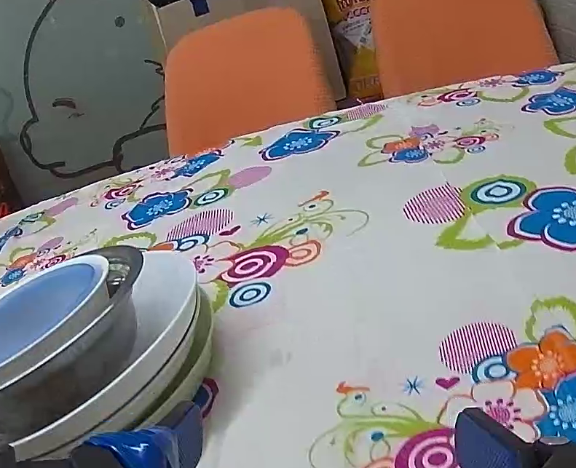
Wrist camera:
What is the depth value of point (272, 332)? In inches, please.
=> 11.6
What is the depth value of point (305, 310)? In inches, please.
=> 11.9
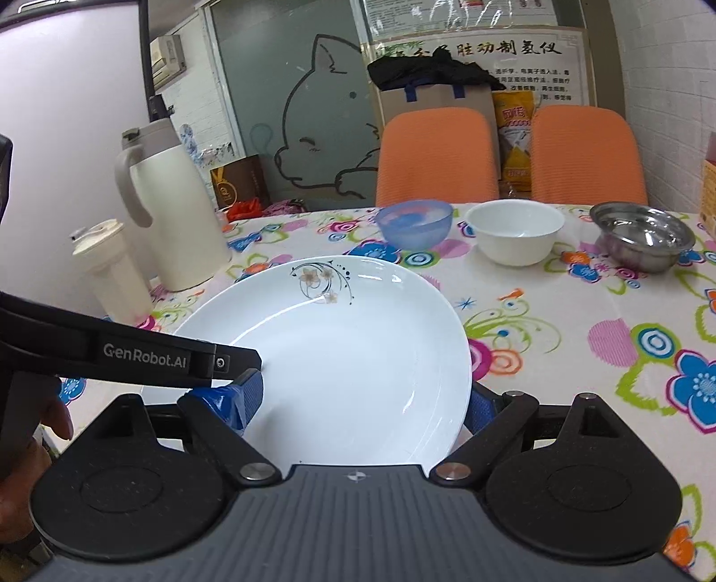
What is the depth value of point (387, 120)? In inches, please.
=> 44.9
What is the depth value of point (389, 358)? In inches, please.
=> 6.1
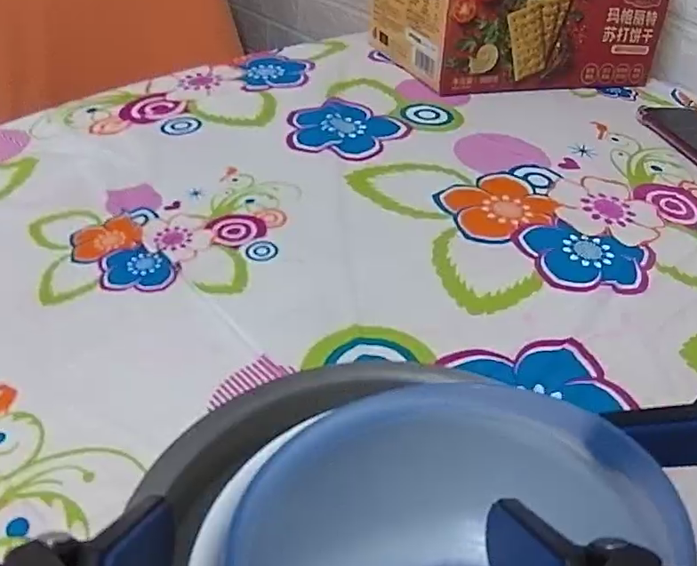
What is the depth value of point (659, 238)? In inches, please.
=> 13.7
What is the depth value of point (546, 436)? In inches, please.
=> 5.8
